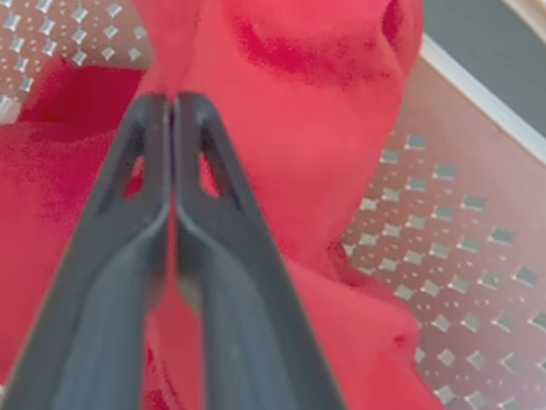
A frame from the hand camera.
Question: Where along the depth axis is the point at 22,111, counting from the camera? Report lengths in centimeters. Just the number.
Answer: 22.4

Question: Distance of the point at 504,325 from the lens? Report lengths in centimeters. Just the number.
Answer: 22.1

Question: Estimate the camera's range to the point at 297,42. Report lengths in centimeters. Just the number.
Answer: 13.6

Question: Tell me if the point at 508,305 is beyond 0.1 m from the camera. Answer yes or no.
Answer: yes

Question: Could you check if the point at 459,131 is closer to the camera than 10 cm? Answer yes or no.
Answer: no

